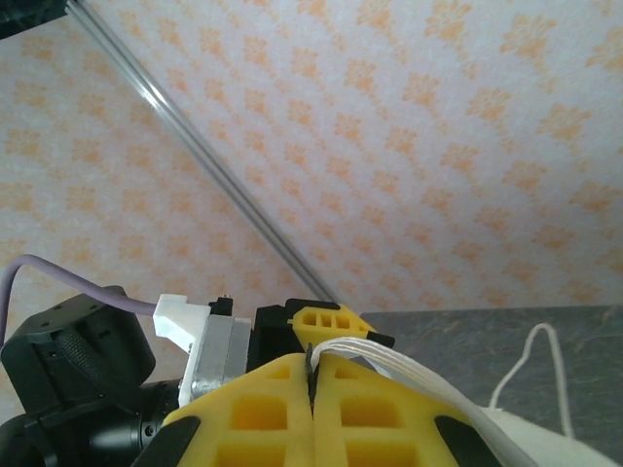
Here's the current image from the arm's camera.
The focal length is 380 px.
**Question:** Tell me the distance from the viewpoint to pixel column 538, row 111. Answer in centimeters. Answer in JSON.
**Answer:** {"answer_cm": 48.8}

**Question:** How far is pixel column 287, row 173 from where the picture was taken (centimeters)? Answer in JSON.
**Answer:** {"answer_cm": 80.1}

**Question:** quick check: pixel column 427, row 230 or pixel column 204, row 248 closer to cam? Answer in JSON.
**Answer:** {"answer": "pixel column 427, row 230"}

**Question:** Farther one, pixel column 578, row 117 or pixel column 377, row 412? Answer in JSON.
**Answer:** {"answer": "pixel column 578, row 117"}

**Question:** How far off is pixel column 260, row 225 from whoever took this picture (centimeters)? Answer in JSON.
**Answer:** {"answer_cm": 92.3}

